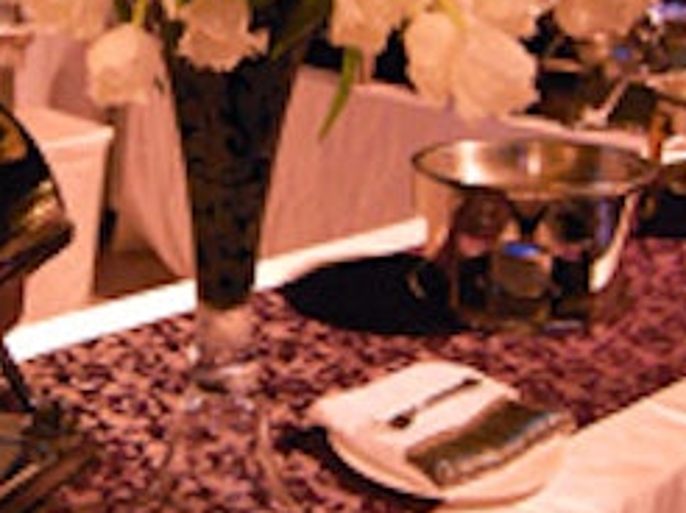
Q1. Work out how far point [511, 480] is from the camera's viewpoint. Answer in feet. A rough figure will do. Answer in JSON.
A1. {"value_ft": 6}

Q2. The silver bowl at [531, 227] nearer to the lens than the tall glass vase? Answer in JSON.
A2. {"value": false}

Q3. I'd like the distance from the camera to point [673, 475]. Answer in feet. A rough figure will do. Answer in JSON.
A3. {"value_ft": 6}

Q4. distance camera point [634, 444]
Answer in feet. A rough figure will do. Answer in JSON.
A4. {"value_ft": 6}

Q5. How far is point [464, 277] from me, looking through this camera (feet)? A rough figure will do. Answer in JSON.
A5. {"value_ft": 7}

